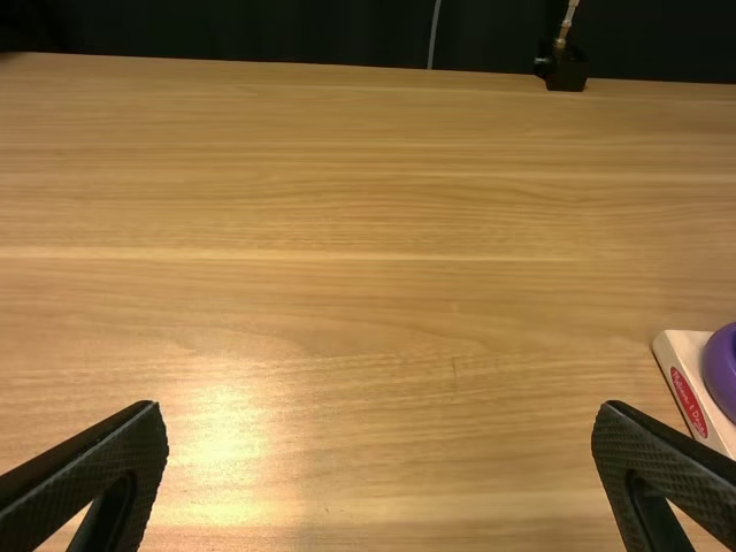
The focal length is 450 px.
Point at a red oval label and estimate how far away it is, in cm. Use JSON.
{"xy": [688, 403], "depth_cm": 23.0}
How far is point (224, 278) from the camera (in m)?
0.288
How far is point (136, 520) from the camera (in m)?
0.071
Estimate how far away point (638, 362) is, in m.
0.258
